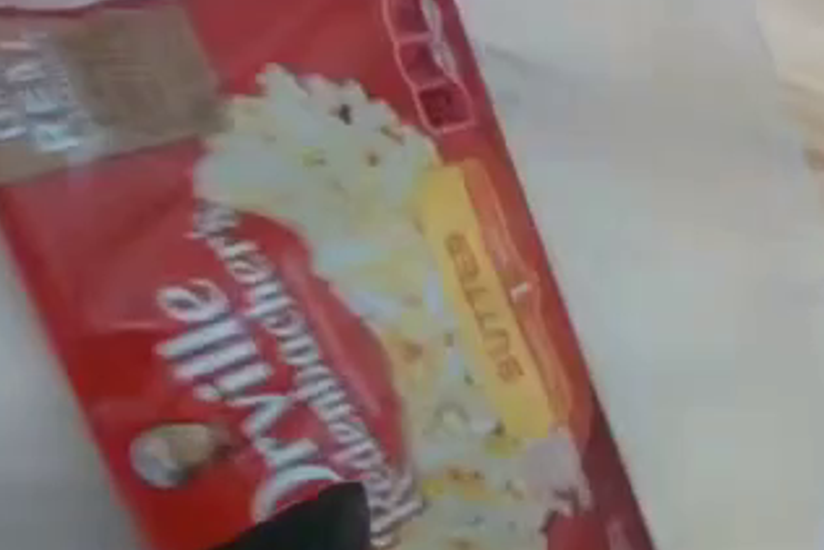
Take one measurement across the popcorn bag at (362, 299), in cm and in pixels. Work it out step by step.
Actual span ≈ 9.1 cm
Opposite edges: (90, 425), (531, 222)
Span in the image = √((531 − 90)² + (425 − 222)²) = 485 px
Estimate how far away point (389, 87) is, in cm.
16.1
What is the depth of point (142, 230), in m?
0.137
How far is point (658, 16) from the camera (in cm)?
28.9
